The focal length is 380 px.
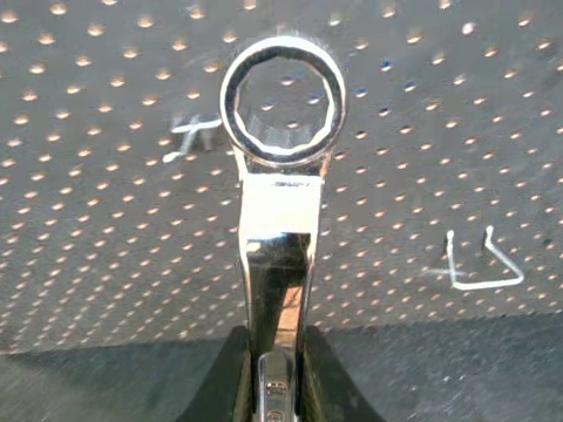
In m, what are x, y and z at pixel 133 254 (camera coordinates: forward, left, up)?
(0.289, 0.115, -0.034)

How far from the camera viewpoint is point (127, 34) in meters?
0.18

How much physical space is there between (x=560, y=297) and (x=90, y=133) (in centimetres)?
38.7

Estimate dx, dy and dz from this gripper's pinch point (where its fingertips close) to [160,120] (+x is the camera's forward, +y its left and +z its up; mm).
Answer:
(119, 66, 88)

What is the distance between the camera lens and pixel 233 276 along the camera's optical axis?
1.010ft

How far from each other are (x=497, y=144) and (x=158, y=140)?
7.94 inches

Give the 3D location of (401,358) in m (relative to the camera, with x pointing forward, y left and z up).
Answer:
(0.337, -0.106, -0.130)

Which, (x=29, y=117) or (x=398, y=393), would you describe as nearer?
(x=29, y=117)

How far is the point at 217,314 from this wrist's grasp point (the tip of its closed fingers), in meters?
0.26

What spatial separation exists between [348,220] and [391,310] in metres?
0.12

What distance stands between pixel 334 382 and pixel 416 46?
176 millimetres

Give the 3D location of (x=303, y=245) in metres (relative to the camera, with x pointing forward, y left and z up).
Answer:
(0.074, -0.004, -0.007)

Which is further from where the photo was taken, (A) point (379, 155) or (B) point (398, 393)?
(B) point (398, 393)

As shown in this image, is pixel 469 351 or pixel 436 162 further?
pixel 469 351

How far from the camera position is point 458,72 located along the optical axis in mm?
201

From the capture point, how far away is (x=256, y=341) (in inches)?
3.27

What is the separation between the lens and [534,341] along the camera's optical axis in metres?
0.33

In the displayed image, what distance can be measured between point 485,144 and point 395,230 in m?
0.08

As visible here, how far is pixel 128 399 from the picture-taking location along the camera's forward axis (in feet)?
1.11

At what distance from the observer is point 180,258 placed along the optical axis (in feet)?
0.96

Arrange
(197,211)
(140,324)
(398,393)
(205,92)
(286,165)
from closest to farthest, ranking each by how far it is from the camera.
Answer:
(286,165), (205,92), (197,211), (398,393), (140,324)

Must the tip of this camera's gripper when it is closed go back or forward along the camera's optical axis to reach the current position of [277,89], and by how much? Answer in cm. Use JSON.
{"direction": "forward", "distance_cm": 10.5}

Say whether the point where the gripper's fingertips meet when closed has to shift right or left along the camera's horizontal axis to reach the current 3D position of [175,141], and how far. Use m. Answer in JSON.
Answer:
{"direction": "left", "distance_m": 0.060}

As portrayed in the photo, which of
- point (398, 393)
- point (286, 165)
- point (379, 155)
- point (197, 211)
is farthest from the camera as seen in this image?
point (398, 393)

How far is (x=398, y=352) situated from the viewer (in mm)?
341

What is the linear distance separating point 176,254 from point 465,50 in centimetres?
22.9

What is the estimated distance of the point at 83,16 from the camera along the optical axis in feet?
0.58
